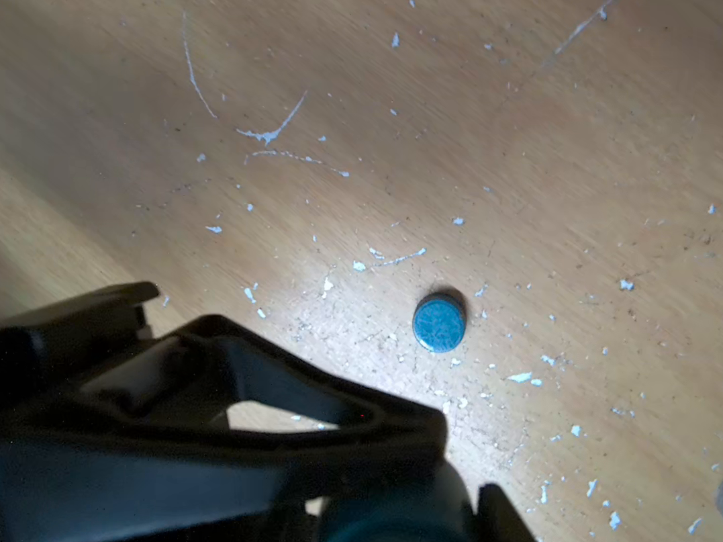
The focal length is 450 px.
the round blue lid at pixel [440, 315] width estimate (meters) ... 0.03
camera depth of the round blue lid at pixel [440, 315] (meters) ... 0.28
